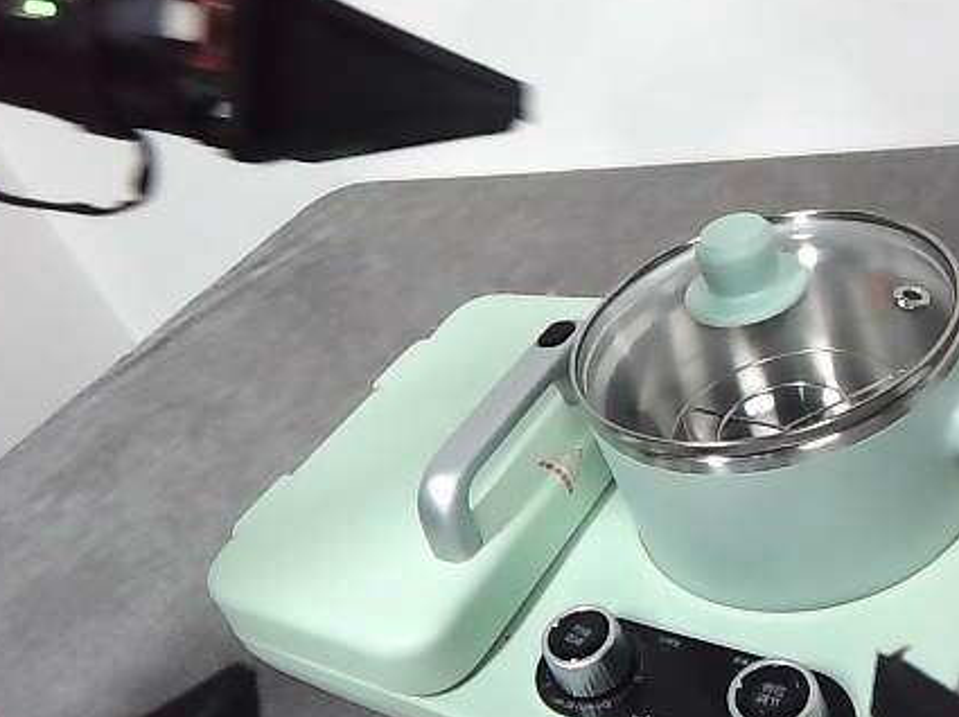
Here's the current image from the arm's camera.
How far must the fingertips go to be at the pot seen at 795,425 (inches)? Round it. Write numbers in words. Ten inches
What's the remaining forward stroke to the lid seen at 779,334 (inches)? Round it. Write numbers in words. Eleven inches
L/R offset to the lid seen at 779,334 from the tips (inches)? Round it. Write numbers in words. Right: three inches
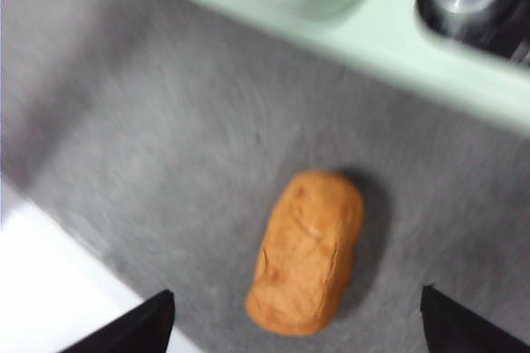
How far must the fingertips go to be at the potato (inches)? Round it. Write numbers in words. Three inches
